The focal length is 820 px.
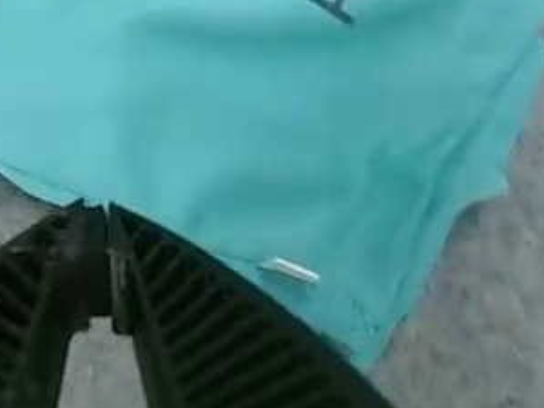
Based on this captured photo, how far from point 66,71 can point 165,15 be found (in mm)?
33

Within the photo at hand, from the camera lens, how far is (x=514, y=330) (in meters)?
0.326

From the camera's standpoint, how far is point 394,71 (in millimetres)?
260

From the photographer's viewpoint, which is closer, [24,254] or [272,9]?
[24,254]

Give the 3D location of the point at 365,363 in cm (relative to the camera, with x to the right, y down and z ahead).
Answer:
(2.8, 4.9, 26.9)

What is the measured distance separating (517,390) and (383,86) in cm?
13.6

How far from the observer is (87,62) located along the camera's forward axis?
0.224 metres

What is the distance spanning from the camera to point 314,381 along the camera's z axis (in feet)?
0.320

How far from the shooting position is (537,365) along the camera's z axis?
33.2cm

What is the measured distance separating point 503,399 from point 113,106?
18.9 cm

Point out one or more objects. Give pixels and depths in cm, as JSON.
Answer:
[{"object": "teal shirt", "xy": [267, 35], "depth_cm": 24.3}]

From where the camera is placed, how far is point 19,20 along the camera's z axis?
219 mm

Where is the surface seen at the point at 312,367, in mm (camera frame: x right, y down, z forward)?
(4, 19, 99)

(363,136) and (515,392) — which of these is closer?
(363,136)

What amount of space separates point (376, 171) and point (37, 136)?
10.7 cm

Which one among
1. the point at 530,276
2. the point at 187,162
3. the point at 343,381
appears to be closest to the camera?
the point at 343,381

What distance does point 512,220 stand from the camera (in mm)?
323

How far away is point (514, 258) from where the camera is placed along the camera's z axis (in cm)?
32.4
